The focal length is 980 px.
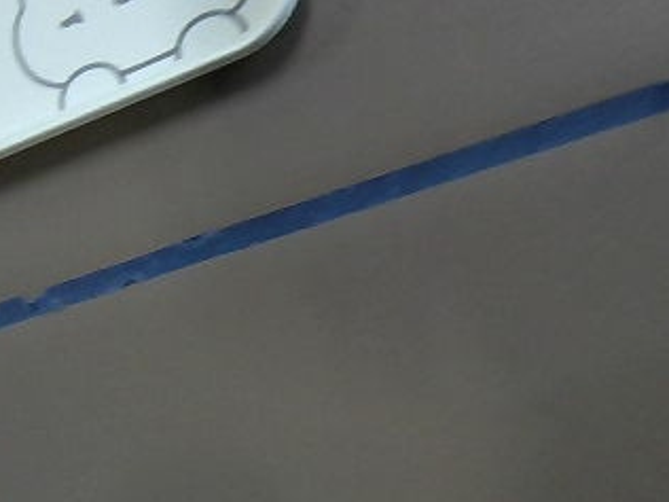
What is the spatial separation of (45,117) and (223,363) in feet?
0.404

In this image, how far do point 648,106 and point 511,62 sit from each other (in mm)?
49

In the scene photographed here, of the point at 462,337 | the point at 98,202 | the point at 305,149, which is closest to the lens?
the point at 462,337

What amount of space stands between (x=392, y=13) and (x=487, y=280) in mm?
101

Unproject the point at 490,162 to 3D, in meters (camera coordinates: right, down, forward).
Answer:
(0.053, -0.030, 0.333)

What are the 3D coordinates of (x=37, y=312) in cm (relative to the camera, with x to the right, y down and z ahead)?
(-11.8, 2.5, 39.6)

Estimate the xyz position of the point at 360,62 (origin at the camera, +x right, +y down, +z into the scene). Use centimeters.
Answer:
(1.0, -6.7, 35.2)

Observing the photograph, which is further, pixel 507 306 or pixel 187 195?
pixel 187 195

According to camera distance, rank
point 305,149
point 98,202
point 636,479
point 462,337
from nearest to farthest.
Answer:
point 636,479 → point 462,337 → point 305,149 → point 98,202

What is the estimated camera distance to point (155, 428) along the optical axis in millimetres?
372

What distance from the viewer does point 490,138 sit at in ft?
1.094

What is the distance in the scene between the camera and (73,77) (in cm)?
39.5

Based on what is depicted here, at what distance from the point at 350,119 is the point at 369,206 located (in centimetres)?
3.2

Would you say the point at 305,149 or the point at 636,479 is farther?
the point at 305,149

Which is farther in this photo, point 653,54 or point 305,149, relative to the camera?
point 305,149

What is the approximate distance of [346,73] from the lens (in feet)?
1.161

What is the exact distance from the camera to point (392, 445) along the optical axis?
0.338 m

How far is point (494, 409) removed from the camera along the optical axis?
32.6cm

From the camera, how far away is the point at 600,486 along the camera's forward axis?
0.311m

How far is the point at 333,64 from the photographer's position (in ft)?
1.168

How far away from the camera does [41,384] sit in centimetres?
39.2

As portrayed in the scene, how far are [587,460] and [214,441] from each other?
13.6 cm

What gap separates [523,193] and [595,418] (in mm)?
78
